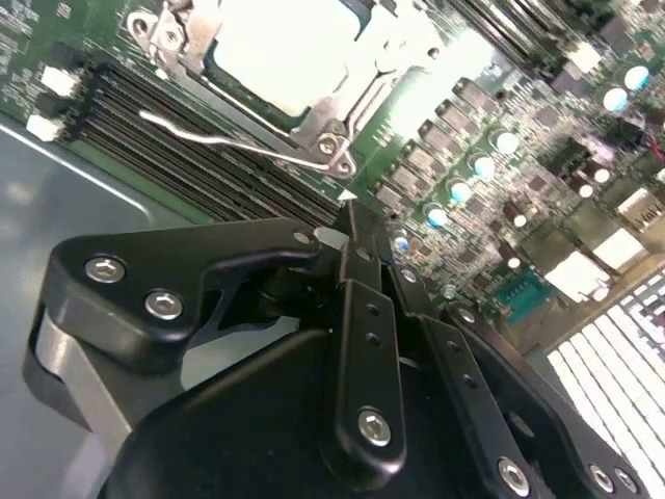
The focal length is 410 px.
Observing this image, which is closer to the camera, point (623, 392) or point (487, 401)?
point (487, 401)

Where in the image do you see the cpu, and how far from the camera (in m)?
[282, 47], 0.149 m

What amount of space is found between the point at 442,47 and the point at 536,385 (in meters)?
0.123

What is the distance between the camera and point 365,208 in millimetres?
156

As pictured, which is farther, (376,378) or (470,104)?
(470,104)

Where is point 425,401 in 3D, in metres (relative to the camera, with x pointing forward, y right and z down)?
(0.082, 0.019, 0.031)

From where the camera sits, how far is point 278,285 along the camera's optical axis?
0.108 m

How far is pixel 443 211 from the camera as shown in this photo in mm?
182

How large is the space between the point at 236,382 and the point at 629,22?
0.183 metres

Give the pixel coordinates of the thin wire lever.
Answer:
(230, 142)

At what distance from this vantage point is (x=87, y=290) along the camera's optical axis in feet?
0.216

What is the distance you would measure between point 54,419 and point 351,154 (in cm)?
23.9

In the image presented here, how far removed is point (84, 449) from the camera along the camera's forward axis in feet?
0.852

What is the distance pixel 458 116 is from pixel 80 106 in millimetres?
149

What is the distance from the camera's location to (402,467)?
0.200 feet

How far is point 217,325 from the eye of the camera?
10.0 cm

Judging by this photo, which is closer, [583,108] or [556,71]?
[556,71]

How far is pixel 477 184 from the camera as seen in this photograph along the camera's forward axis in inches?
7.21

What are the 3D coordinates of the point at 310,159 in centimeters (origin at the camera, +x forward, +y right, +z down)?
(17.7, -0.9, -3.8)
